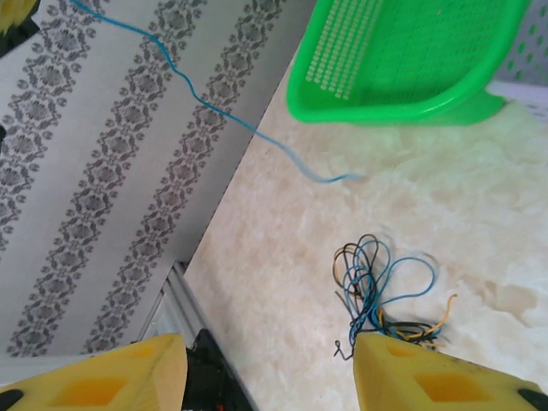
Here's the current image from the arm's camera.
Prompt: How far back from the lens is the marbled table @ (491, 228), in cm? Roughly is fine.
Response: ~32 cm.

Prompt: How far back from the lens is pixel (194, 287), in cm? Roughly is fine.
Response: ~69 cm.

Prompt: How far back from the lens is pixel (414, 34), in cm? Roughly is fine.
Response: ~46 cm.

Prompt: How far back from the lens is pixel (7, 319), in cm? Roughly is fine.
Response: ~66 cm.

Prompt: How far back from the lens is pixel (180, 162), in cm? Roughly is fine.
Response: ~72 cm.

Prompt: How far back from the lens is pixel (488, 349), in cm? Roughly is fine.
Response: ~30 cm.

